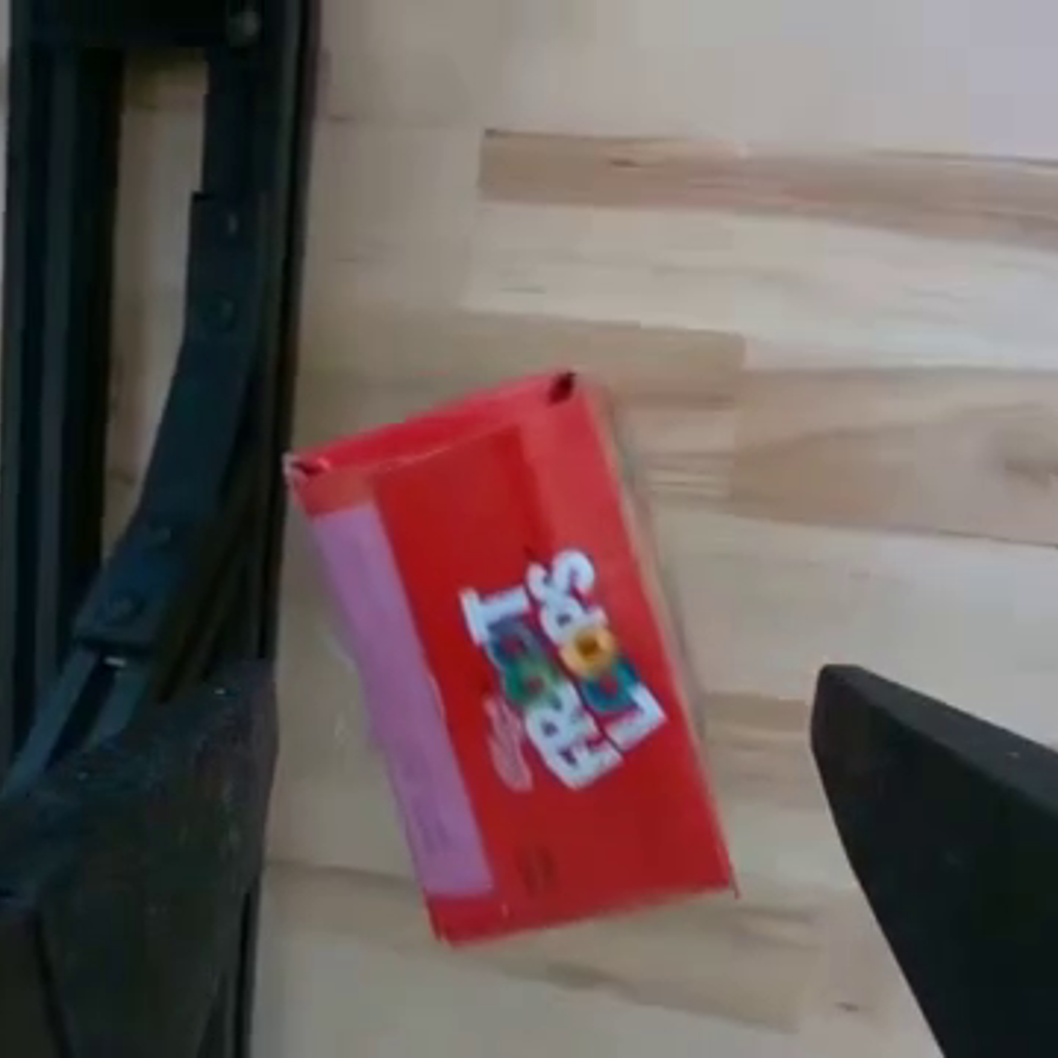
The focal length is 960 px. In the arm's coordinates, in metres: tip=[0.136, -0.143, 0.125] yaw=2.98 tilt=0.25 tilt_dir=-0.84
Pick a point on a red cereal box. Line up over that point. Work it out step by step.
Red cereal box: pixel (527, 700)
Where the gripper would land: (559, 670)
Error right in the image: about -0.003 m
Error up in the image: about -0.004 m
Image right, in the arm's axes = (cos(yaw), sin(yaw)) = (cos(2.98), sin(2.98)) = (-0.987, 0.161)
Image up, in the arm's axes = (-sin(yaw), cos(yaw)) = (-0.161, -0.987)
Move = error right * image right + error up * image up = -0.003 * (-0.987, 0.161) + (-0.004) * (-0.161, -0.987) = (0.004, 0.003) m
New position = tip + move = (0.136, -0.143) + (0.004, 0.003) = (0.140, -0.140) m
Length of the move = sqrt(0.004^2 + 0.003^2) = 0.005 m
Lined up to begin with (within 0.02 m)? 0.005 < 0.02, so yes
